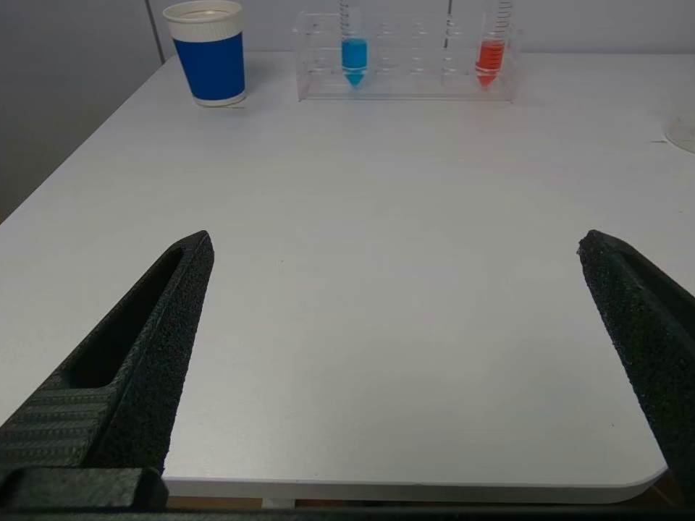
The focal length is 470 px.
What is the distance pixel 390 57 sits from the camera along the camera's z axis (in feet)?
1.864

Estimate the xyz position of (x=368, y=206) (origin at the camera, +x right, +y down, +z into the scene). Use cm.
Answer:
(1.6, -4.2, 36.7)

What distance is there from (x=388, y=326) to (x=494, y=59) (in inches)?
15.07

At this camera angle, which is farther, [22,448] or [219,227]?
[219,227]

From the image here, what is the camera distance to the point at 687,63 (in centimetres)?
61.3

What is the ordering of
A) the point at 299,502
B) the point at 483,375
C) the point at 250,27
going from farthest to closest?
the point at 250,27
the point at 483,375
the point at 299,502

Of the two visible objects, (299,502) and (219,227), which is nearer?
(299,502)

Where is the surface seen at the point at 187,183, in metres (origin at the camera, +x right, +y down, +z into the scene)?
(-0.135, -0.065, 0.399)

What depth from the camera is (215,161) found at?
42.8cm

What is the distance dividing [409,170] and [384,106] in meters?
0.139

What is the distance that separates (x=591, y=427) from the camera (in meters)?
0.225

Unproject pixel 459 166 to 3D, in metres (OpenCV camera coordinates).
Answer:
(0.099, -0.083, 0.410)

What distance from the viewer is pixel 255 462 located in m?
0.218

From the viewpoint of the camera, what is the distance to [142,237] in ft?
1.132

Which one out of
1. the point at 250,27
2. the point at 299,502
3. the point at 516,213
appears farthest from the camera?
the point at 250,27

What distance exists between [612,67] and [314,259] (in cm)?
52.7

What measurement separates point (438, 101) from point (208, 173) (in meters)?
0.270

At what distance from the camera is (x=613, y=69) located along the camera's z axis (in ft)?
1.946

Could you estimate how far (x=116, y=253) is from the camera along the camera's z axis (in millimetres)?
333

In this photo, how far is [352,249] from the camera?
0.329 meters

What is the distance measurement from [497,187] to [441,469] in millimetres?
247

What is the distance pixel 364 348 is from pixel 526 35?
576 mm
